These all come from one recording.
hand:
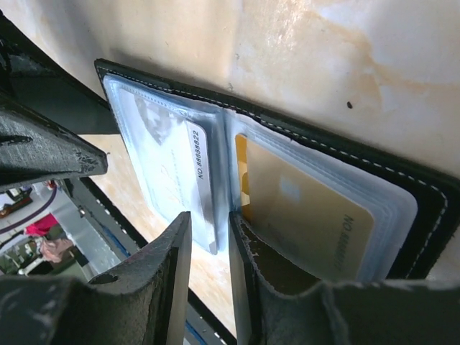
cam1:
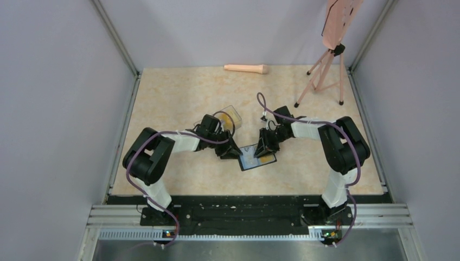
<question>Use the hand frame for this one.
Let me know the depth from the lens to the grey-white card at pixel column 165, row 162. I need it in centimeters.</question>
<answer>15.2 cm</answer>
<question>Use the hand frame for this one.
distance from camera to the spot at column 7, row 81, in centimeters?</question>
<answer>16.0 cm</answer>
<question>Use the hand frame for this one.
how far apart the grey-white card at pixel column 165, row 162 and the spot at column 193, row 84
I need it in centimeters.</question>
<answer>4.5 cm</answer>
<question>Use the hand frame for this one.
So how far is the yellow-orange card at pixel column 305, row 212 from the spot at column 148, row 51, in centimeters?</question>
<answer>9.4 cm</answer>
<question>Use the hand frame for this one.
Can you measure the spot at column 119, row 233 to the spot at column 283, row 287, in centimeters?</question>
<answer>34.5 cm</answer>
